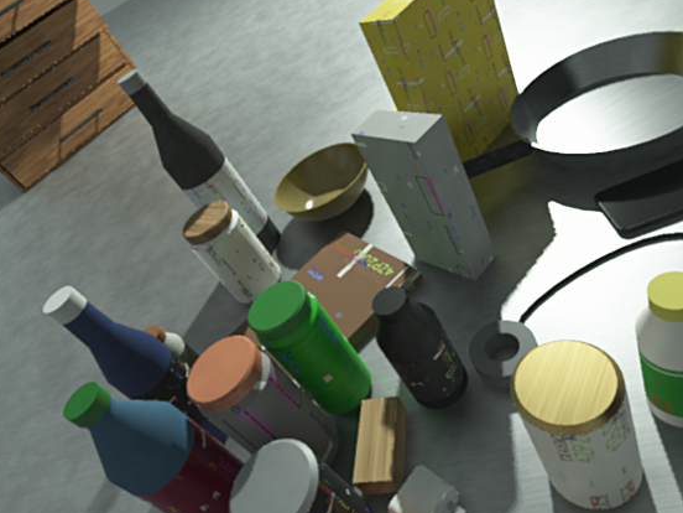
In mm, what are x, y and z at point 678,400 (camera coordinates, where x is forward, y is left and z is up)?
(355, -233, -99)

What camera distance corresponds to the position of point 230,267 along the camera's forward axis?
67.1cm

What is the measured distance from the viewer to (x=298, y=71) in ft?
4.273

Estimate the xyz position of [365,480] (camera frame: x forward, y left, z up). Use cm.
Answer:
(43.5, -2.0, -18.8)

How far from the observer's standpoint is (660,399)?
368 mm

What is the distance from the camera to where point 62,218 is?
1339 millimetres

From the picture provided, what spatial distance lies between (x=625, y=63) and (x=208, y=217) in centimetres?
58.3

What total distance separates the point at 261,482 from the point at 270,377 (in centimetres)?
7.9

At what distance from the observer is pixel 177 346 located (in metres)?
0.620

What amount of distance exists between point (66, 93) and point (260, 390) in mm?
1623

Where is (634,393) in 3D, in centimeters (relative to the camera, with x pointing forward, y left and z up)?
(40.9, -23.3, -10.9)

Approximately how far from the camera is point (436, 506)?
39.4cm

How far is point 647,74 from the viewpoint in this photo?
669 mm

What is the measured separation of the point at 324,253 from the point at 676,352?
44.6cm

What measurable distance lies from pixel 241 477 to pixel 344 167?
0.540m

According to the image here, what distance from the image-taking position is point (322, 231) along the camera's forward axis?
76.7 cm

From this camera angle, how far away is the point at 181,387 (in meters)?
0.524
